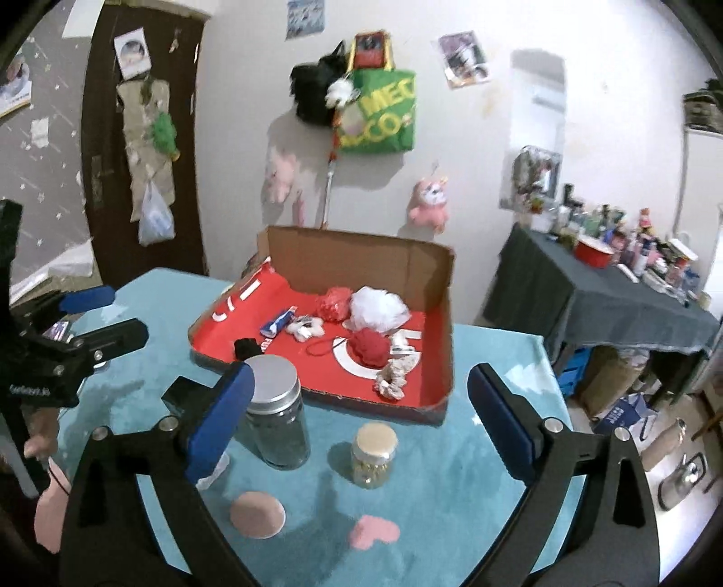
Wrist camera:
Less than 150cm from the camera: is that where the spot at pixel (572, 302) is? Write 1 for yes and 0 for no.
1

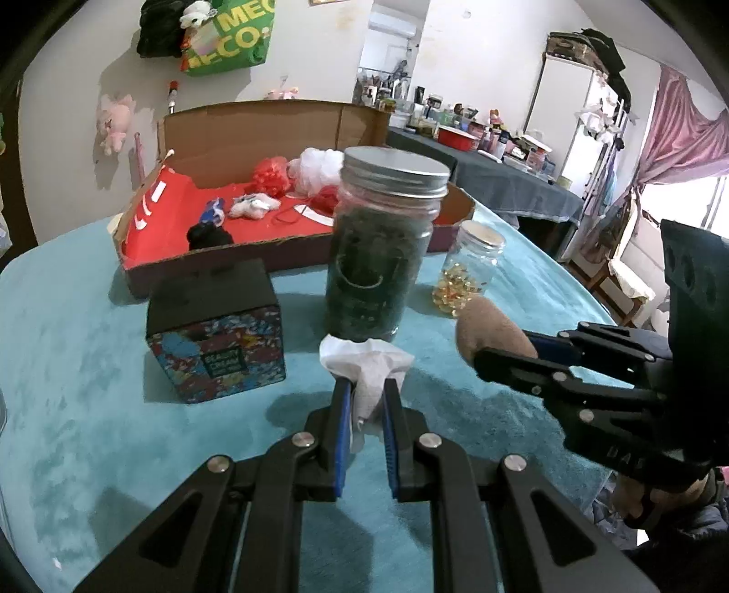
Less than 50cm from the camera: is that where the spot at pixel (546, 191) is? Write 1 for yes and 0 for no.
0

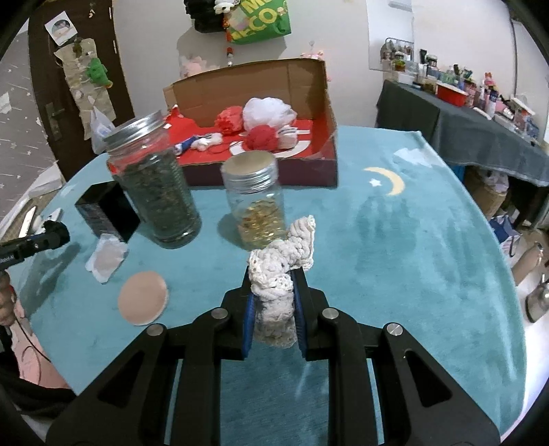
Less than 70cm from the camera: is that where the spot at pixel (327, 59) is? Write 1 for yes and 0 for no.
0

